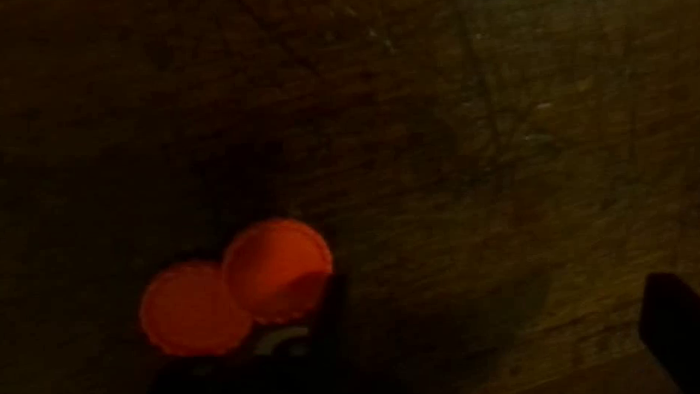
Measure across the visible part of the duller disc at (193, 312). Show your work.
Physical size ≈ 2.7 cm
Edges: (150, 341), (227, 291)
Size in the image = √((227 − 150)² + (341 − 291)²) = 92 px
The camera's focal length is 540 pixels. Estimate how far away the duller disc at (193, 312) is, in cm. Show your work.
Depth = focal length × physical size ÷ size in the image = 540 × 2.7 ÷ 92 = 15.8 cm
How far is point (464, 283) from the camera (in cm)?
18.2
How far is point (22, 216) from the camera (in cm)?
14.0
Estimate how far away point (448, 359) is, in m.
0.20
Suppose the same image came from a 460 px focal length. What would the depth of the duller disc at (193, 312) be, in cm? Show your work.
Depth = focal length × physical size ÷ size in the image = 460 × 2.7 ÷ 92 = 13.5 cm
